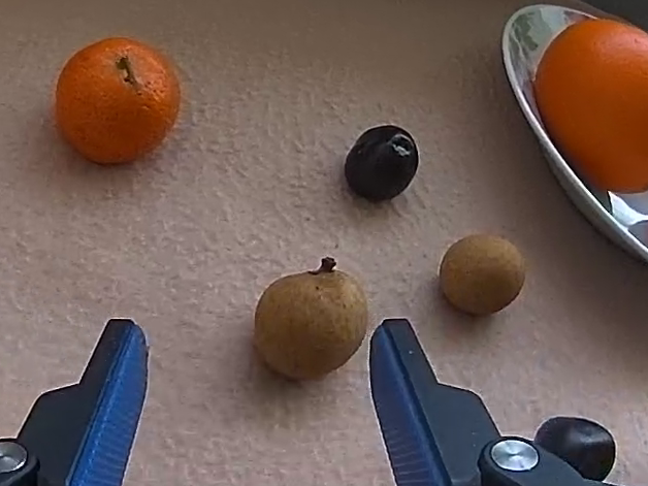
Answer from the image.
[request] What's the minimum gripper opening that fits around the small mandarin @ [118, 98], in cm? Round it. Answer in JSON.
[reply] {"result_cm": 4}
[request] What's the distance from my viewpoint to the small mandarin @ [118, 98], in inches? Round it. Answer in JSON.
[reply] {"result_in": 7}
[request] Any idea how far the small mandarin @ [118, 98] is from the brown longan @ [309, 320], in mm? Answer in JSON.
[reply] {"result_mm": 78}
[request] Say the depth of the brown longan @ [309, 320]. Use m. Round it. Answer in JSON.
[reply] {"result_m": 0.14}
